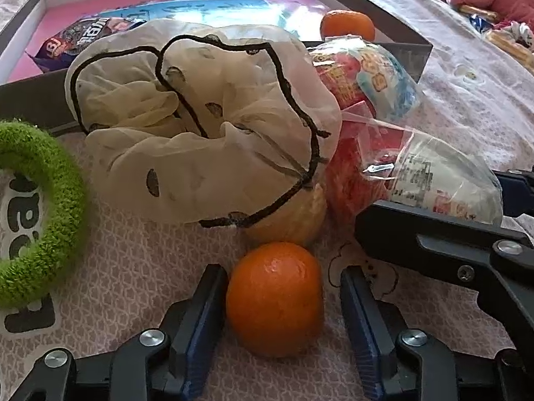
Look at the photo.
If this image were a map with north pointing down, which of the orange seen at [274, 298] or the green scrunchie would lie further north?
The orange.
To reach the orange seen at [274, 298] starting at the green scrunchie, which would be the wrong way to move in the image, right or left?
Left.
Reading the picture as a north-up map, is the orange seen at [274, 298] further south than the green scrunchie?
Yes.
Which side of the green scrunchie would I tap, left or right as seen in the image, to move it farther from the yellowish fruit seen at [292, 216]?
Right.
